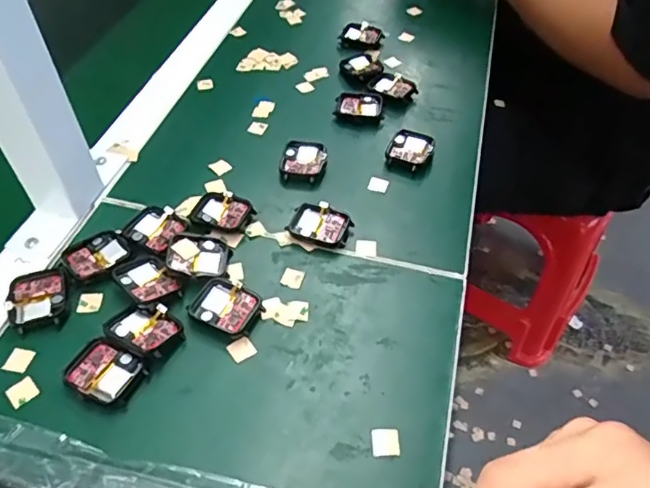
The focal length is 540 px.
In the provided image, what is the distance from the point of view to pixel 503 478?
0.204 meters

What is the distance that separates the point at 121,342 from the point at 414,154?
0.934 ft

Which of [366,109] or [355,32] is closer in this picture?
[366,109]

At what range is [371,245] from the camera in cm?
41.4

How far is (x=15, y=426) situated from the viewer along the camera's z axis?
0.918 ft

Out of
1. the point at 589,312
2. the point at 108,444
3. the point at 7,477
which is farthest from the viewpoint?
the point at 589,312

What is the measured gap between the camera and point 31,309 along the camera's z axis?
1.187 ft

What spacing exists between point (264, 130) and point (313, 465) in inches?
12.14

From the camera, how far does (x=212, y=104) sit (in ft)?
1.727

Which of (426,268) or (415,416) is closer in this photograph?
(415,416)

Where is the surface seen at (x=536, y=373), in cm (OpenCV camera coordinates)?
(45.5, 27.8, 115.3)

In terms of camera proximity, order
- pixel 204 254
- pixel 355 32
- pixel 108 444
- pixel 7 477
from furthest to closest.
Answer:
pixel 355 32 > pixel 204 254 > pixel 108 444 > pixel 7 477

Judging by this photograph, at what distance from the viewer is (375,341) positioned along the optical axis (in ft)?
1.188

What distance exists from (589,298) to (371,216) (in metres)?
1.065

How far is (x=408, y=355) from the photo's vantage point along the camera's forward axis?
35.8 centimetres

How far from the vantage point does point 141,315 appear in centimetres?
36.2

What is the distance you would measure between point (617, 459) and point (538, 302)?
935 mm

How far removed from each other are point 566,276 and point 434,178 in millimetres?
707

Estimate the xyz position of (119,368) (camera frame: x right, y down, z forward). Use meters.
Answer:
(-0.129, 0.078, 0.336)

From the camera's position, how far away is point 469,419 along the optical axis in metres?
1.079

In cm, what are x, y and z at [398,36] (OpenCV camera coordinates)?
(8.4, -23.7, 61.3)

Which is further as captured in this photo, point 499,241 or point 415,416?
point 499,241

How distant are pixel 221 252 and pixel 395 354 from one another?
14.8 centimetres
